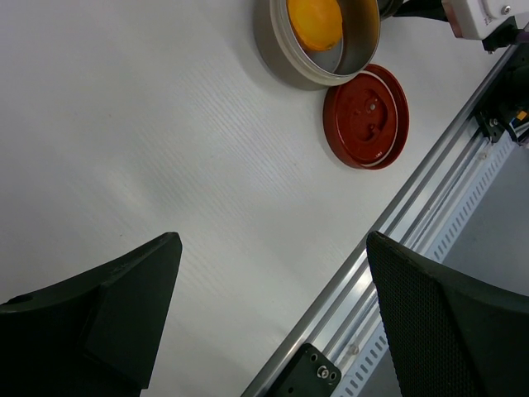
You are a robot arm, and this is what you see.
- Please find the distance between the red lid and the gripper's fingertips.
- 273 millimetres
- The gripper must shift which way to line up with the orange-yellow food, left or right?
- right
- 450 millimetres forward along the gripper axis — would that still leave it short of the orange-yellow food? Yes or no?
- no
